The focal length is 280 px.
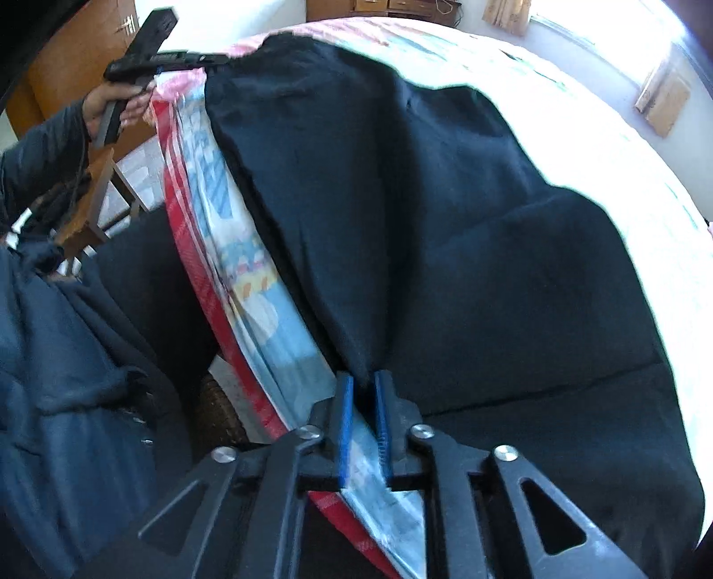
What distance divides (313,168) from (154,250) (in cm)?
18.9

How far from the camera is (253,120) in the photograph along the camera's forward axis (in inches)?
7.27

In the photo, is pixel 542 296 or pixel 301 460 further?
pixel 542 296

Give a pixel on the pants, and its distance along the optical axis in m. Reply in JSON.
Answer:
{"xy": [446, 222], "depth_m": 0.154}

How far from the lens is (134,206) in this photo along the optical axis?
0.681m

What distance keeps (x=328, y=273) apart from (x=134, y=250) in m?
0.232

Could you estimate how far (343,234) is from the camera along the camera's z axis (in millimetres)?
159

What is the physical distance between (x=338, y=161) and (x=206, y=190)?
0.356 feet

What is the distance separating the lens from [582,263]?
138 mm

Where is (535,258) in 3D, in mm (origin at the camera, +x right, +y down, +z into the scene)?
(112, -31, 148)

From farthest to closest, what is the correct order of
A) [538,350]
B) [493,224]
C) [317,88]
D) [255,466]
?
[317,88], [493,224], [538,350], [255,466]

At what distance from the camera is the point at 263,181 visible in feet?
0.541

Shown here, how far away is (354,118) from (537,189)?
0.156 m

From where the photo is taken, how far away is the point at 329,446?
7.5cm

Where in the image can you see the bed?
(579, 112)

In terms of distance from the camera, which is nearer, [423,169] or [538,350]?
[538,350]

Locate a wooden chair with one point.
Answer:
(98, 200)

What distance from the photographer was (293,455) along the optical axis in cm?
6.6

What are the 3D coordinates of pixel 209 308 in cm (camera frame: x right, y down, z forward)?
(-10.8, 0.1, 17.6)

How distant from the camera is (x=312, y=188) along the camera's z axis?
0.167 meters
